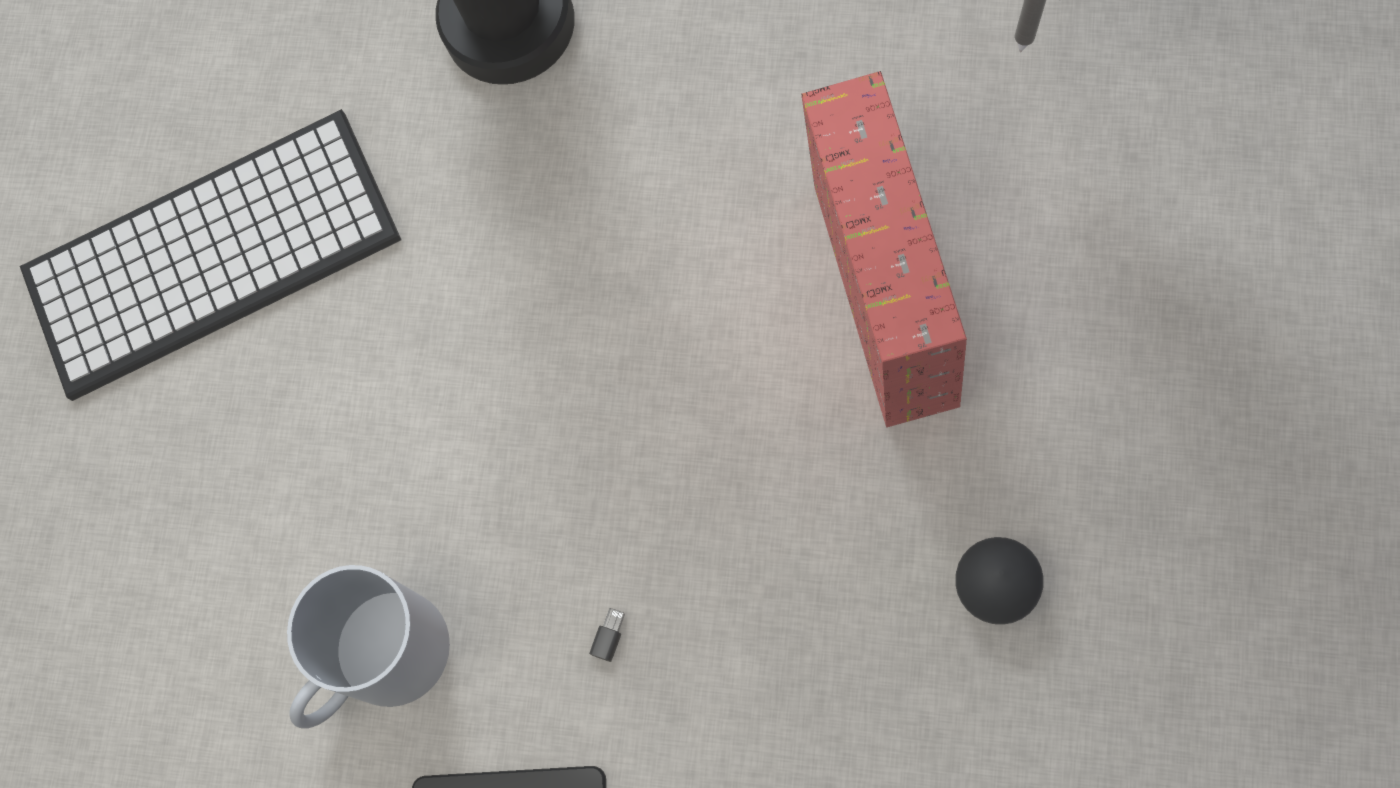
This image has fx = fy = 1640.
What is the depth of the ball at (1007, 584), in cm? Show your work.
Physical size ≈ 6.0 cm
Opposite edges: (960, 561), (1038, 600)
Size in the image = √((1038 - 960)² + (600 - 561)²) = 87 px
Distance from the camera = focal length · physical size / size in the image = 1640 · 6.0 / 87 = 113.1 cm
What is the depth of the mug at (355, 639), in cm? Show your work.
Physical size ≈ 11.4 cm
Opposite edges: (291, 655), (443, 618)
Size in the image = √((443 - 291)² + (655 - 618)²) = 156 px
Distance from the camera = focal length · physical size / size in the image = 1640 · 11.4 / 156 = 119.8 cm
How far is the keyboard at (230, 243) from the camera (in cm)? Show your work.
Physical size ≈ 30.0 cm
Opposite edges: (44, 334), (372, 174)
Size in the image = √((372 - 44)² + (334 - 174)²) = 365 px
Distance from the camera = focal length · physical size / size in the image = 1640 · 30.0 / 365 = 134.8 cm
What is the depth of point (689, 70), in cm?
136.7
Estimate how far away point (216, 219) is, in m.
1.365
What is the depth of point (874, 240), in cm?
112.4
